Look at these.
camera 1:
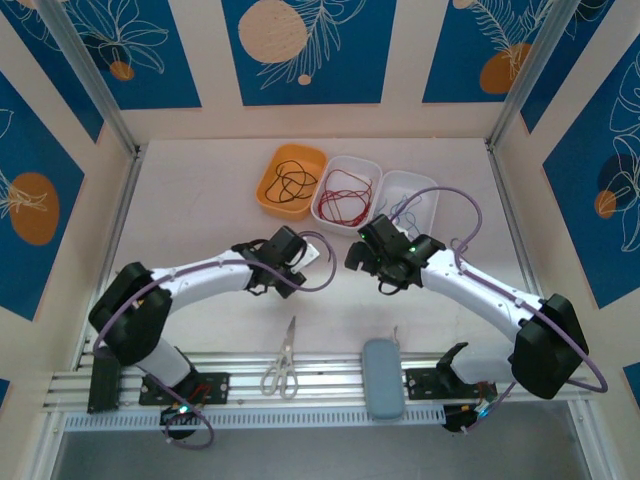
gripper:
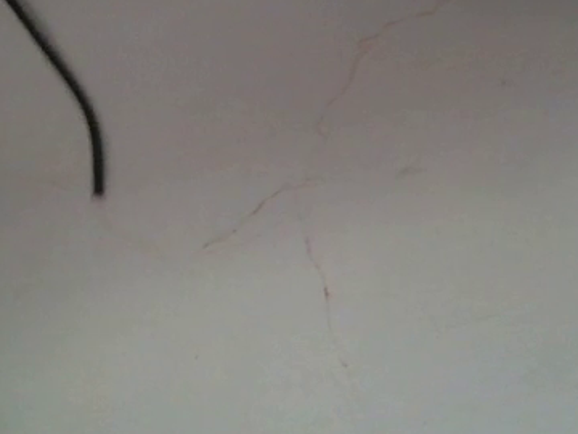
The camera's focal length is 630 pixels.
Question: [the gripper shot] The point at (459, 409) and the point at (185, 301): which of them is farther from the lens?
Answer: the point at (185, 301)

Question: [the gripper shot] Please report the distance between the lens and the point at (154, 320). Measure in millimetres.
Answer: about 218 millimetres

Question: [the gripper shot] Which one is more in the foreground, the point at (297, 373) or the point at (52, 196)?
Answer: the point at (297, 373)

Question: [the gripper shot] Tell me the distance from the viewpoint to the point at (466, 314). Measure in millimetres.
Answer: about 181 millimetres

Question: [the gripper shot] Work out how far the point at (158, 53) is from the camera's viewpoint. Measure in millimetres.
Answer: about 213 millimetres

